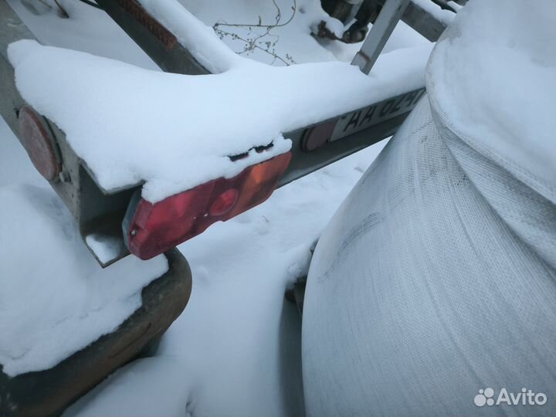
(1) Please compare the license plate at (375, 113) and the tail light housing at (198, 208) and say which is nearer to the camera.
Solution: tail light housing
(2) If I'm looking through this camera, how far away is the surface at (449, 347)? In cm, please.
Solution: 46.4
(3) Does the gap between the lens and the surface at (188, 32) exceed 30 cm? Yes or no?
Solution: Yes.
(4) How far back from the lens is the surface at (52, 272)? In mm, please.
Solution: 509
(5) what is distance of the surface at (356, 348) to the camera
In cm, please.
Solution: 58.7
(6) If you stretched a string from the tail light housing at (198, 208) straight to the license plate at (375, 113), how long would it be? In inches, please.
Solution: 18.4
